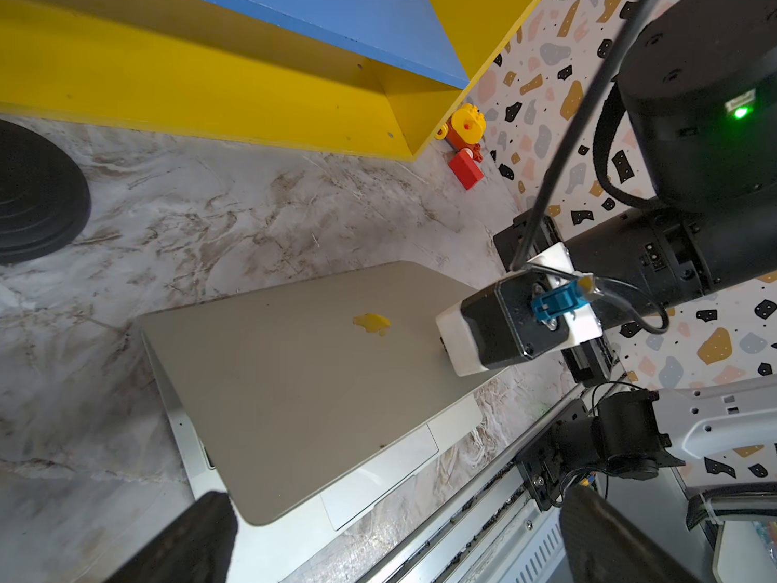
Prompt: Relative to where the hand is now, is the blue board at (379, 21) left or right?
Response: left

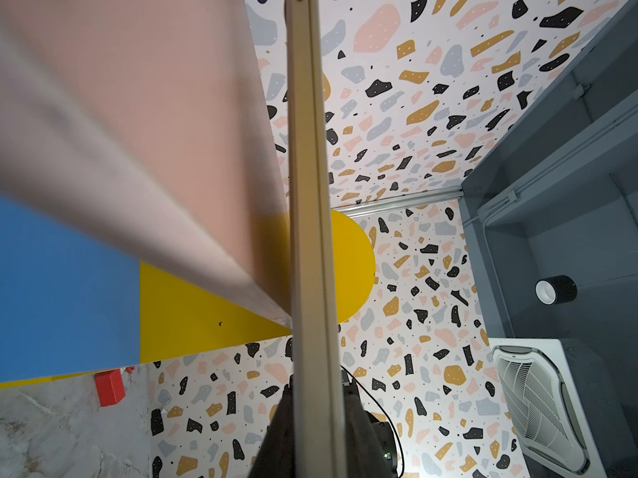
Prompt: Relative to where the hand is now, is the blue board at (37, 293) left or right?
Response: left

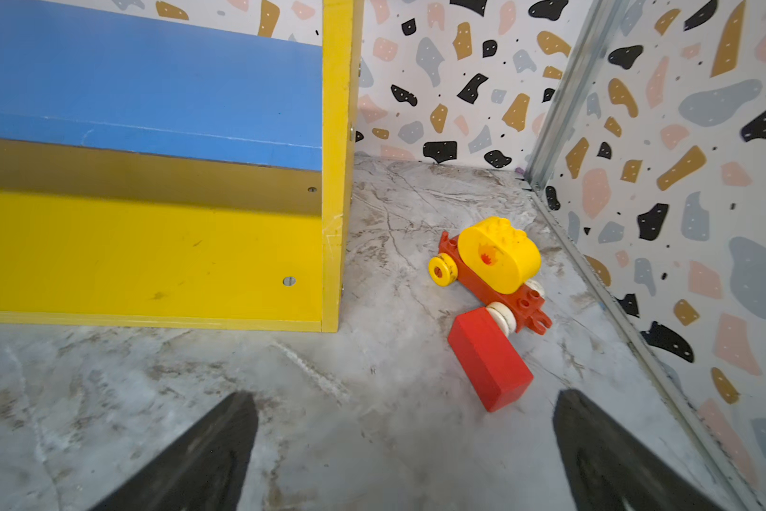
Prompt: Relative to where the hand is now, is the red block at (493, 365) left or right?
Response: right

